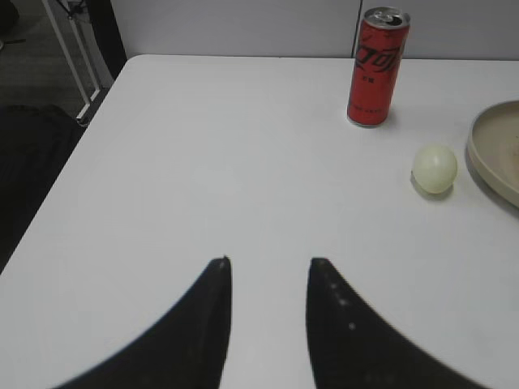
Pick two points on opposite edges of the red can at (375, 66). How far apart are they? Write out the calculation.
Physical span ≈ 5.1 cm
Opposite edges: (354, 61), (398, 72)
Span in pixels = √((398 − 354)² + (72 − 61)²) = 45 px
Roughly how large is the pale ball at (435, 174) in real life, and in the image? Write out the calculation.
Physical span ≈ 5.2 cm
Opposite edges: (435, 144), (435, 194)
Span in pixels = 194 − 144 = 50 px
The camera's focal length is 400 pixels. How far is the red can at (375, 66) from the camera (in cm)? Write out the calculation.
Distance from the camera = focal length × physical span ÷ span in pixels = 400 × 5.1 ÷ 45 = 45.3 cm
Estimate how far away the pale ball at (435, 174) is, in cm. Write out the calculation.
Distance from the camera = focal length × physical span ÷ span in pixels = 400 × 5.2 ÷ 50 = 41.6 cm
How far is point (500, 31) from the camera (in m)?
0.587
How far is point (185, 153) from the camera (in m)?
0.498
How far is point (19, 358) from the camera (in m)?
0.341
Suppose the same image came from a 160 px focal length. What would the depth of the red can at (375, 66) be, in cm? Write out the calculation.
Distance from the camera = focal length × physical span ÷ span in pixels = 160 × 5.1 ÷ 45 = 18.1 cm
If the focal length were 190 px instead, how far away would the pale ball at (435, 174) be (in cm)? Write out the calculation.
Distance from the camera = focal length × physical span ÷ span in pixels = 190 × 5.2 ÷ 50 = 19.8 cm
